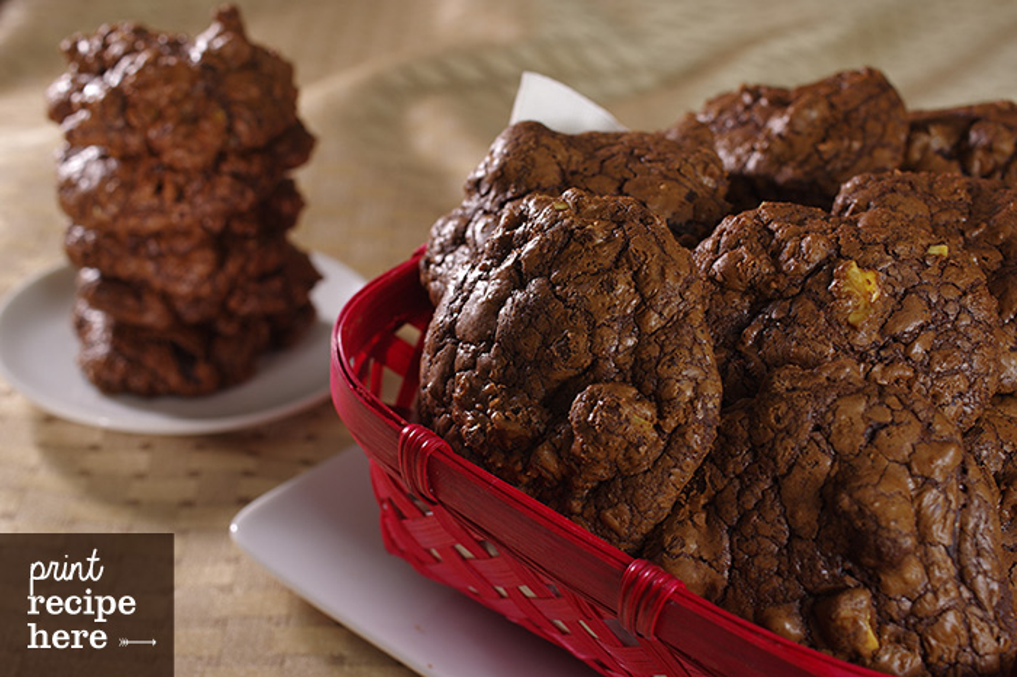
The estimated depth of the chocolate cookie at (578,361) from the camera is 34.3 cm.
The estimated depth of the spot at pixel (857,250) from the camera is 35.3 cm.
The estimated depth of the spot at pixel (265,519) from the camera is 44.0 cm.
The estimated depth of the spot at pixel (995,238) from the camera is 37.4 cm.
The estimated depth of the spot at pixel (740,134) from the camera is 43.7 cm.
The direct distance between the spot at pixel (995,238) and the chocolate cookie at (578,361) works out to 11.0 cm.
